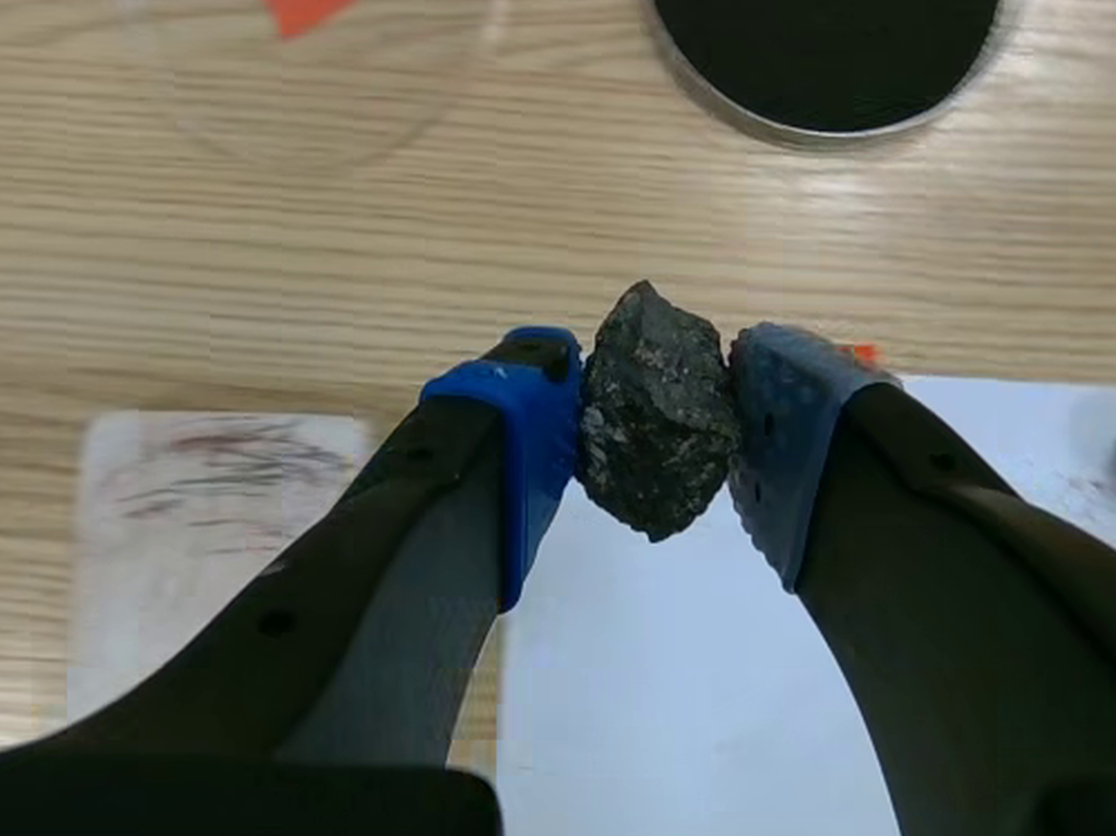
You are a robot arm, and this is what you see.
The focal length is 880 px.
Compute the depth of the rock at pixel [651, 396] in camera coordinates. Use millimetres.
around 121 millimetres
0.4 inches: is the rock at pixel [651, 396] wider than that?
yes
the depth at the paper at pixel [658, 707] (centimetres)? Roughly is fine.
around 20 centimetres
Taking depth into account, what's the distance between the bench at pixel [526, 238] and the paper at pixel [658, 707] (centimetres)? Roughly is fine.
around 11 centimetres
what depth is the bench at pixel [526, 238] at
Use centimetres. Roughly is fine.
around 21 centimetres
